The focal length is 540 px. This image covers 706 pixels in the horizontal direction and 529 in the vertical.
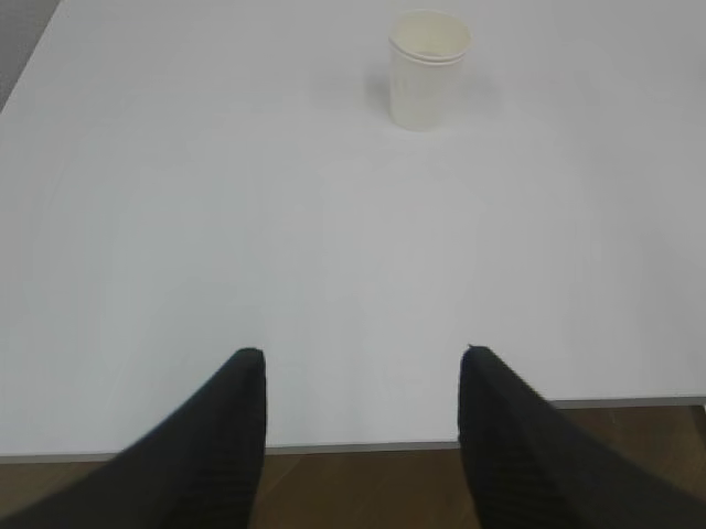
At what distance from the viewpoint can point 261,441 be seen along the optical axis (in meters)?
0.115

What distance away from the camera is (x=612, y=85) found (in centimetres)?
56.4

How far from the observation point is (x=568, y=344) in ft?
1.262

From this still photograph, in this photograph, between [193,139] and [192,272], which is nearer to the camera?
[192,272]

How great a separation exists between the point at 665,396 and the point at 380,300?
0.660 ft

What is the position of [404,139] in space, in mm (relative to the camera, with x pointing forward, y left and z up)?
(505, -48, 100)

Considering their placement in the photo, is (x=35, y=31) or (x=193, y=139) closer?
(x=193, y=139)

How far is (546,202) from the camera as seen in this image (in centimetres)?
46.4

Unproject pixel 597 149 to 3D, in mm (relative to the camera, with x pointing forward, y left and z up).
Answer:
(506, -226, 90)

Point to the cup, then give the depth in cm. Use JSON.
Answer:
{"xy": [428, 67], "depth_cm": 45.3}

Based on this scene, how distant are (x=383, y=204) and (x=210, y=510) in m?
0.384

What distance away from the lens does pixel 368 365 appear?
0.369 m

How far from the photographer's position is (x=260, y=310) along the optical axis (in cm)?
39.0

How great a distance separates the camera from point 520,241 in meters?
0.438

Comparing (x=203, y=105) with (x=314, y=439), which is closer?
(x=314, y=439)

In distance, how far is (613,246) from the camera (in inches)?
17.29

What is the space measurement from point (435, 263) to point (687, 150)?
0.926ft

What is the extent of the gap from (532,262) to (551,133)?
15.7cm
